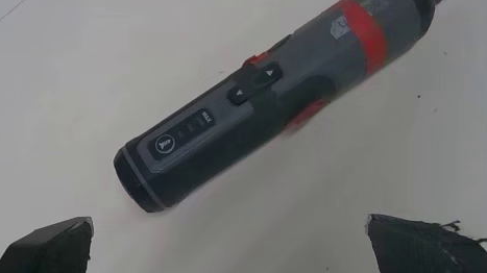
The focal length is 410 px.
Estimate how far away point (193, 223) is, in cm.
18.3
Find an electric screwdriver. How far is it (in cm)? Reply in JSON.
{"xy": [288, 81], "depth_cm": 16.0}
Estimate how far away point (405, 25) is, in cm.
16.0
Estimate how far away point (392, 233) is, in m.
0.090
